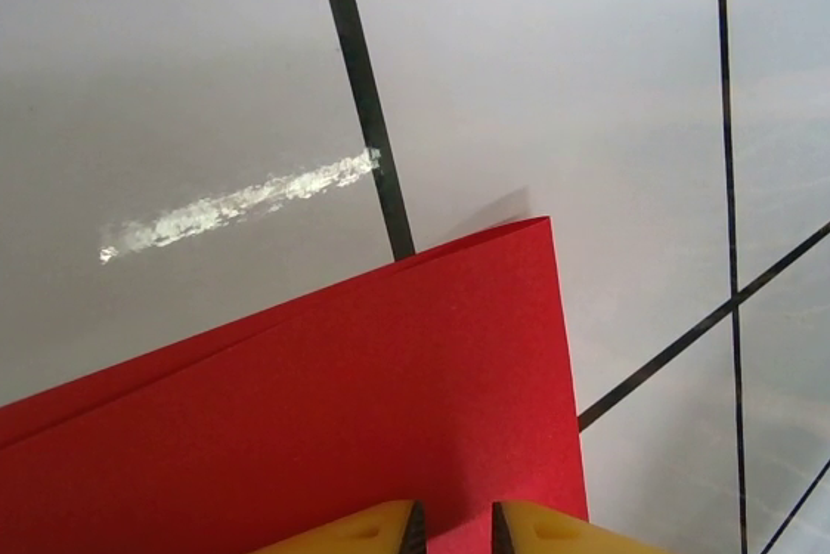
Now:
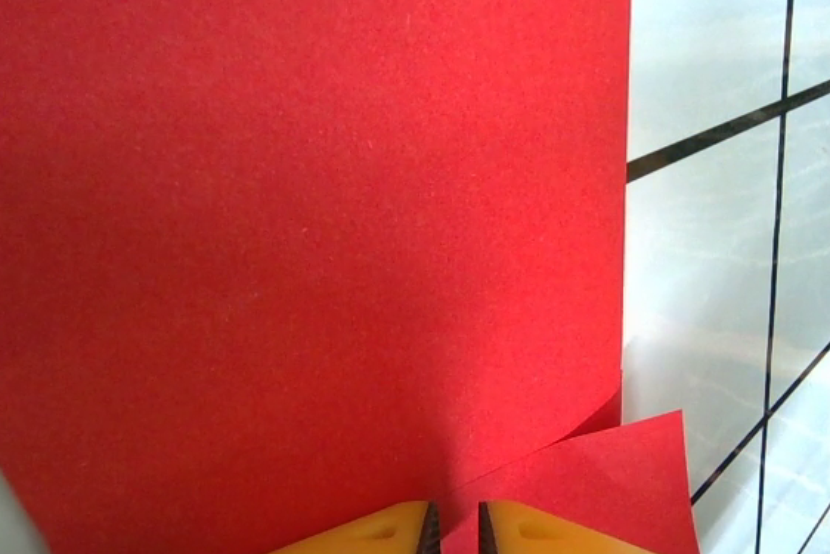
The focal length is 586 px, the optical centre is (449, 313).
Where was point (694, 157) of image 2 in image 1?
[635, 391]
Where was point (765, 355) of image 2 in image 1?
[738, 523]
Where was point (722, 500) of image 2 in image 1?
out of view
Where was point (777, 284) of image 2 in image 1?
[745, 456]
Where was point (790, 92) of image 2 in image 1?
[742, 286]
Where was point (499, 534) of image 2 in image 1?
on the gripper
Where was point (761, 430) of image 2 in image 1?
out of view
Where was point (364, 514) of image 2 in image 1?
on the gripper
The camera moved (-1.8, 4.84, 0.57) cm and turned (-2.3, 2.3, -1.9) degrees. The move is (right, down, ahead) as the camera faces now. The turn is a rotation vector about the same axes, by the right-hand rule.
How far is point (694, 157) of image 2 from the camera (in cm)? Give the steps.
Same point in image 1: (635, 391)
Lens distortion: small
With the camera's turn undone = (635, 391) rotated by (2.3, -2.3, 1.9) degrees = (606, 372)
Parallax in y = 372 - 157 = 215 px
Pixels from centre = 372 - 313 = 59 px
Depth = (focal length * move down - pixels from centre * move ahead) / parallax = (586 * 4.84 - 59 * 0.57) / 215 = (2836.24 - 33.63) / 215 = 2802.61 / 215 = 13.0 cm
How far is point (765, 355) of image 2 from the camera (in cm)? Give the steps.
Same point in image 1: (738, 523)
Lens distortion: small
With the camera's turn undone = (738, 523) rotated by (2.3, -2.3, 1.9) degrees = (699, 502)
Parallax in y = 502 - 355 = 147 px
Pixels from centre = 502 - 313 = 189 px
Depth = (focal length * move down - pixels from centre * move ahead) / parallax = (586 * 4.84 - 189 * 0.57) / 147 = (2836.24 - 107.73) / 147 = 2728.51 / 147 = 18.6 cm
